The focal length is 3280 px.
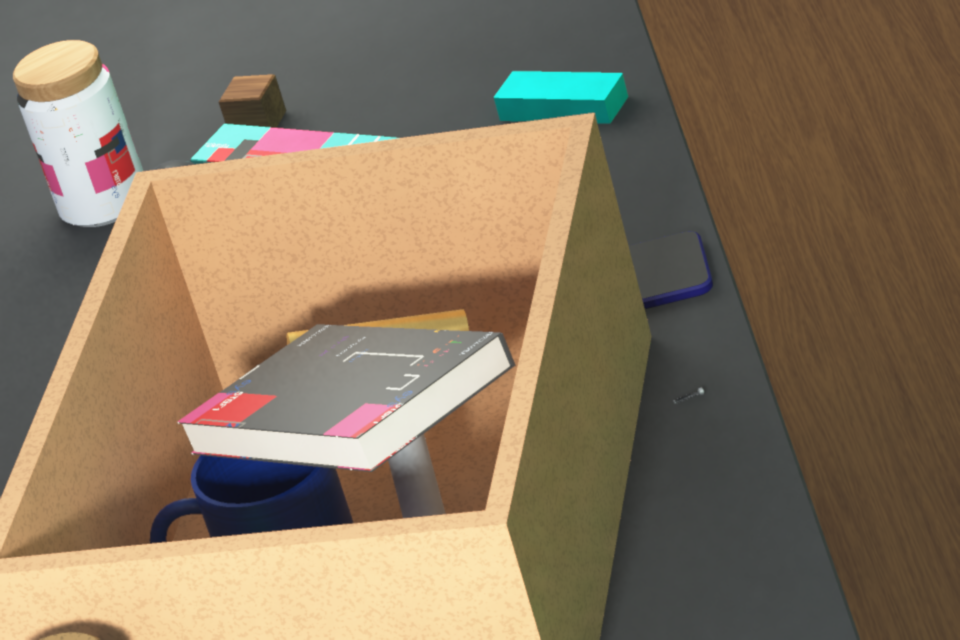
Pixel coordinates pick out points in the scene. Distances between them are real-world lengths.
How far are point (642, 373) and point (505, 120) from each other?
14.44 inches

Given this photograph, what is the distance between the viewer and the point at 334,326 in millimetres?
1964

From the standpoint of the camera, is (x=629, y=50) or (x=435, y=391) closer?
(x=435, y=391)

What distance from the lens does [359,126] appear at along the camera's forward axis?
7.928ft

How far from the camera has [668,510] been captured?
1949mm

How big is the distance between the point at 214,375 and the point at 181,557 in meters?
0.423

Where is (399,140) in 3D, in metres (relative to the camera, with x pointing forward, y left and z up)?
(2.039, 0.050, 0.112)

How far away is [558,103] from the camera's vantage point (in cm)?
234.2

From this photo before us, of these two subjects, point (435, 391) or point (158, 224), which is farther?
point (158, 224)

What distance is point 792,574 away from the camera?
187.3 centimetres

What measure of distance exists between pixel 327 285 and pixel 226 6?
58.6 centimetres

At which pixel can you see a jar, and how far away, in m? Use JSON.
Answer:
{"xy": [77, 131], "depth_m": 2.336}

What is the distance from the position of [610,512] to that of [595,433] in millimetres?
50

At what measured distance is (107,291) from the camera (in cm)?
197.6

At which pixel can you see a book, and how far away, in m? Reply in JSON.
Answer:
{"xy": [347, 395], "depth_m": 1.850}

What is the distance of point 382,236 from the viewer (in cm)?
207.0

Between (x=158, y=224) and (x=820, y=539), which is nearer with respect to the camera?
(x=820, y=539)

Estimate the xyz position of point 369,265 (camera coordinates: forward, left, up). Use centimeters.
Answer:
(208.5, 7.0, 3.5)

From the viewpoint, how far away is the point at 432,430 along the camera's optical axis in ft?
6.785
